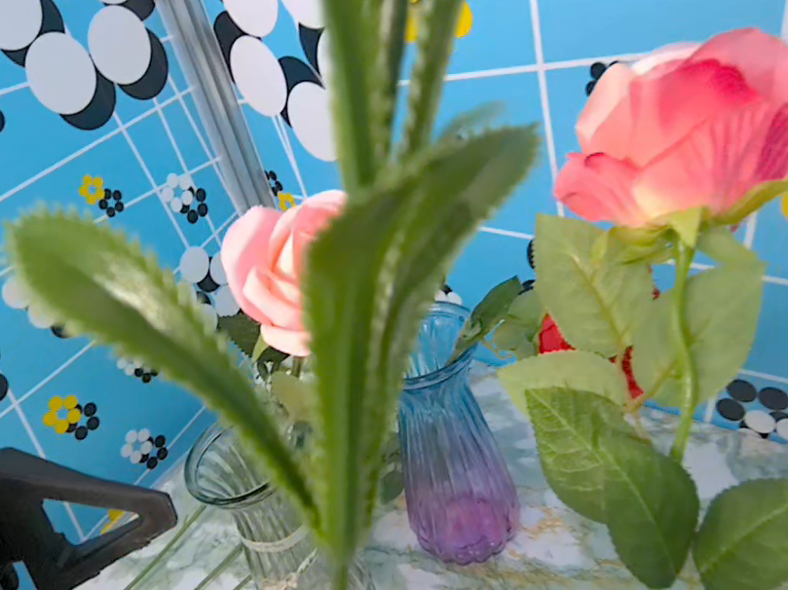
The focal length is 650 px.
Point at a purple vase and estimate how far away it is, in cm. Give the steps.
Location: (457, 479)
Edges: (402, 448), (487, 424)
Size in the image = √((487 - 402)² + (448 - 424)²) = 88 px
True size ≈ 7.6 cm
Distance = focal length · true size / size in the image = 650 · 7.6 / 88 = 56.1 cm
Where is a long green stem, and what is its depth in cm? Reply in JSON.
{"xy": [684, 248], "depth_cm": 22.1}
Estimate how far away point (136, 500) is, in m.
0.269
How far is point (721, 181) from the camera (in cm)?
20.8
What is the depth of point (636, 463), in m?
0.220
